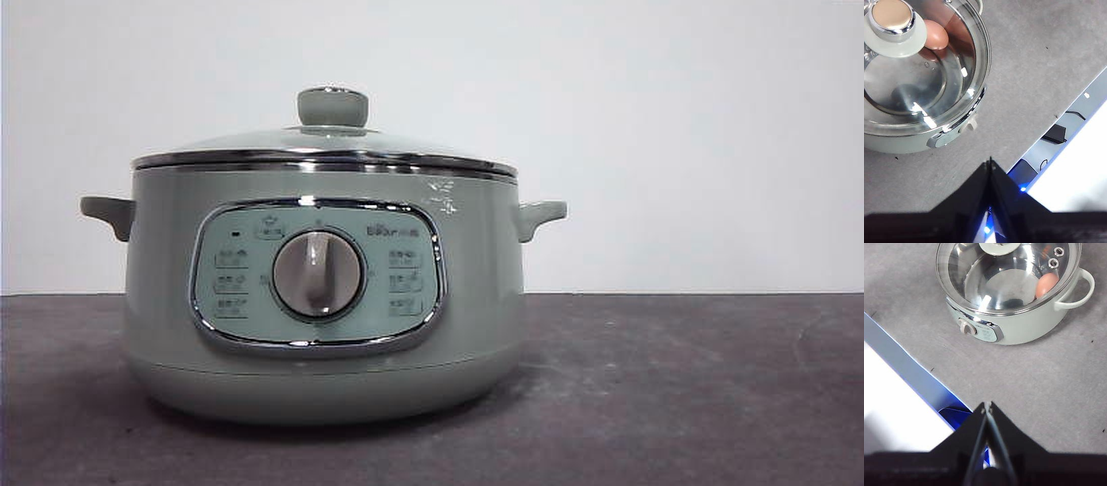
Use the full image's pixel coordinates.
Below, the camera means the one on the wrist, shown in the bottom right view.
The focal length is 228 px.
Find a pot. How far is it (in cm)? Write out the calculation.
Location: (1019, 324)
Edges: (945, 294), (1092, 294)
Apparent size = 1092 - 945 = 147 px
Physical size ≈ 23.0 cm
Distance from the camera = focal length * physical size / apparent size = 228 * 23.0 / 147 = 35.7 cm
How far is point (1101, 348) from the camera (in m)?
0.44
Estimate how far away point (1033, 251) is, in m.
0.44
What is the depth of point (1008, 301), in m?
0.47
